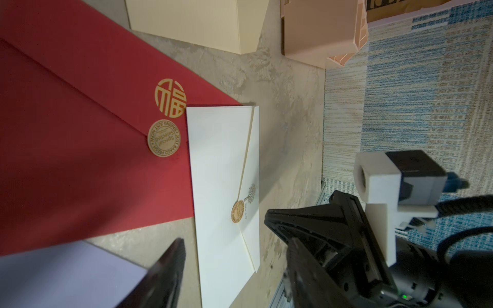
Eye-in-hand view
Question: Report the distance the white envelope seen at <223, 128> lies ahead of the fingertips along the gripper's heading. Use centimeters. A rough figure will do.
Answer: Around 10cm to go.

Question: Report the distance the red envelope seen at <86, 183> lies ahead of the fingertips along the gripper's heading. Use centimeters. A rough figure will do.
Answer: Around 1cm to go.

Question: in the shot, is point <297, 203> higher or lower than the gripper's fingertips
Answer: In the shot, point <297, 203> appears higher than the gripper's fingertips.

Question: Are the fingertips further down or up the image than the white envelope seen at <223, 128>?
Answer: In the image, the fingertips appear further down.

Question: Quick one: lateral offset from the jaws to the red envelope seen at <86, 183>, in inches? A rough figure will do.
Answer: Something like 3in to the left.

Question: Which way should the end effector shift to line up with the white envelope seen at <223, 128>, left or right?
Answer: That's left.

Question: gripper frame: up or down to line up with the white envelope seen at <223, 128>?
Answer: It's up in the gripper's frame.

